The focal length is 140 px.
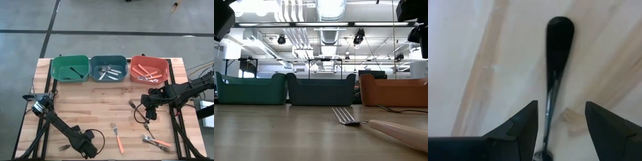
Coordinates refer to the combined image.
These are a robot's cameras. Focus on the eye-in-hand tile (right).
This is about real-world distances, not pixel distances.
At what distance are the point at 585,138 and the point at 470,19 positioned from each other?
0.486 ft

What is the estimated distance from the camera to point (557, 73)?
11.6 centimetres

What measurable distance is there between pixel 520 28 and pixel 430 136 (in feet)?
0.583

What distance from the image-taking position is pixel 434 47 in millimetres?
128

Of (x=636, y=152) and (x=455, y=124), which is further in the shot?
(x=455, y=124)

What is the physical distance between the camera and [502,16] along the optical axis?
0.106 m

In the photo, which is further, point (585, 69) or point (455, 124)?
point (455, 124)

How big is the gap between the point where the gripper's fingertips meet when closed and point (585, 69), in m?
0.035

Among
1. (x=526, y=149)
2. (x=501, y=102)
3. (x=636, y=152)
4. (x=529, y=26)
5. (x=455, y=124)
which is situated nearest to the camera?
(x=636, y=152)

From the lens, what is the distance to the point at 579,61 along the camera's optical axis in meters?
0.109

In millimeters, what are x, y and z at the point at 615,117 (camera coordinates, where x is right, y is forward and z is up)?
(44, 74, -20)

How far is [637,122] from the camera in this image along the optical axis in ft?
0.402

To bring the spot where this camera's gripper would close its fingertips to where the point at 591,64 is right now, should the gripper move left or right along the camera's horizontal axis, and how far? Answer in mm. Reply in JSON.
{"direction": "right", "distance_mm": 23}

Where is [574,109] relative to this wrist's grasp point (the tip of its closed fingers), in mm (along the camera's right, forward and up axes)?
(15, 22, -6)

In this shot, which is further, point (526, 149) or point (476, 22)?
point (476, 22)

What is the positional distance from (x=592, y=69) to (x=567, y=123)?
2.34 inches

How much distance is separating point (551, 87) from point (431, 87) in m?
0.118

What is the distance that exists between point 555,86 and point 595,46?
45 millimetres

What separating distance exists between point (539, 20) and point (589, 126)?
0.263ft

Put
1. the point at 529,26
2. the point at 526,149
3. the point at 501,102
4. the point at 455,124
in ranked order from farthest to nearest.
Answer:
the point at 455,124, the point at 501,102, the point at 529,26, the point at 526,149

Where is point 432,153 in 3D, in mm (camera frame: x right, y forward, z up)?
(-25, 38, -18)

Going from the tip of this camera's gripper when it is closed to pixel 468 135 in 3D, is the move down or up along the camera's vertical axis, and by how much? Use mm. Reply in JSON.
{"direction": "down", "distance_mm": 43}

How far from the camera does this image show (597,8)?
9.0 cm

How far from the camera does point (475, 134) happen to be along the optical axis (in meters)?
0.172

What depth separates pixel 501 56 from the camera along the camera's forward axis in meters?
0.120

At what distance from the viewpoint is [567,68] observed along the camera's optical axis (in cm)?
11.3

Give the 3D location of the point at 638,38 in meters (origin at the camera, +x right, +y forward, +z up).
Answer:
(0.072, 0.093, 0.029)
